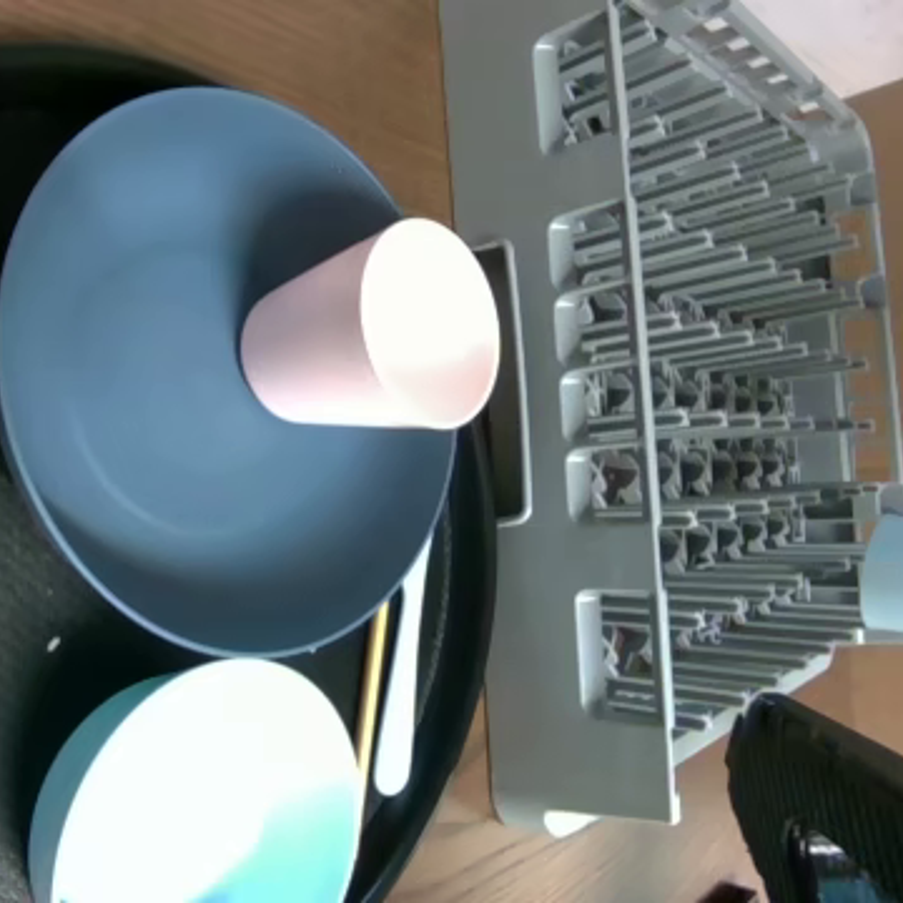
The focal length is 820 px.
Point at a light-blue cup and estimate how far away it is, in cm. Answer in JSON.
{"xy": [201, 786], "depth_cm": 30.6}
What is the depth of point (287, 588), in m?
0.32
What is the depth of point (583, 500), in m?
0.41
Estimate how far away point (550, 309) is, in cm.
41.6
